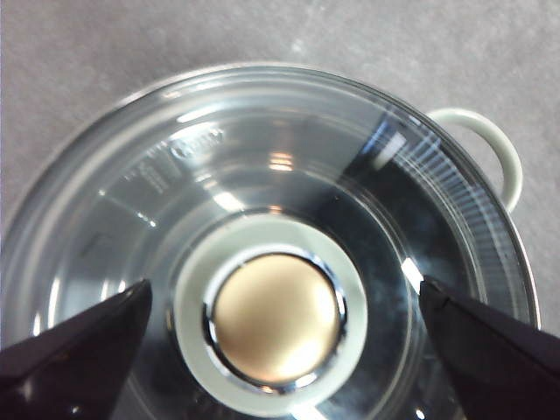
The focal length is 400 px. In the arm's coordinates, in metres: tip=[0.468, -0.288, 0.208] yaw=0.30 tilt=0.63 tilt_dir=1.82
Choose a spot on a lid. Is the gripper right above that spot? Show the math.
Lid: at (226, 171)
Where the gripper would land: (286, 290)
Offset right in the picture ≈ -0.031 m
Offset up in the picture ≈ 0.071 m
Picture right, in the arm's axes = (cos(yaw), sin(yaw)) = (cos(0.30), sin(0.30)) = (0.955, 0.296)
Picture up, in the arm's axes = (-sin(yaw), cos(yaw)) = (-0.296, 0.955)
Move = offset right × picture right + offset up × picture up = -0.031 × (0.955, 0.296) + 0.071 × (-0.296, 0.955) = (-0.051, 0.059) m
New position = tip + move = (0.468, -0.288) + (-0.051, 0.059) = (0.417, -0.229) m
Length of the move = √((-0.051)² + 0.059²) = 0.078 m
Lined up (within 0.02 m)? 0.078 ≥ 0.02, so no
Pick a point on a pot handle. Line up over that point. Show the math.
Pot handle: at (471, 120)
Where the gripper would land: (286, 290)
Offset right in the picture ≈ 0.110 m
Offset up in the picture ≈ 0.101 m
Picture right, in the arm's axes = (cos(yaw), sin(yaw)) = (cos(0.30), sin(0.30)) = (0.955, 0.296)
Picture up, in the arm's axes = (-sin(yaw), cos(yaw)) = (-0.296, 0.955)
Move = offset right × picture right + offset up × picture up = 0.110 × (0.955, 0.296) + 0.101 × (-0.296, 0.955) = (0.075, 0.129) m
New position = tip + move = (0.468, -0.288) + (0.075, 0.129) = (0.543, -0.159) m
Length of the move = √(0.075² + 0.129²) = 0.149 m
Already lined up (within 0.02 m)? 0.149 ≥ 0.02, so no
